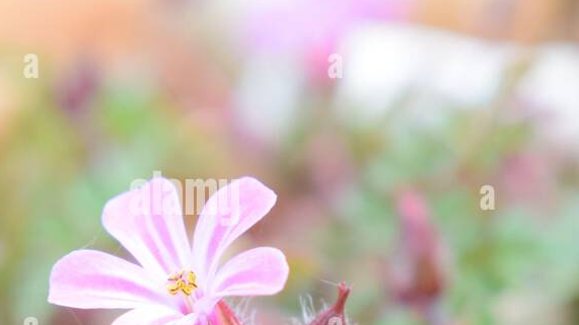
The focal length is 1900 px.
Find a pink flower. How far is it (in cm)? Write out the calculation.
Position in the image: (174, 274)
Edges: (51, 301), (280, 251)
Size in the image = sqrt((280 - 51)^2 + (301 - 251)^2) = 234 px
Physical size ≈ 1.4 cm
Depth = focal length * physical size / size in the image = 1900 * 1.4 / 234 = 11.4 cm
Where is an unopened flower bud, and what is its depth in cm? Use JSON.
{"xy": [418, 252], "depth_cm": 15.8}
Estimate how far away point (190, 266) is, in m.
0.115
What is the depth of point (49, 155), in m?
0.230
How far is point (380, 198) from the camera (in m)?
0.184
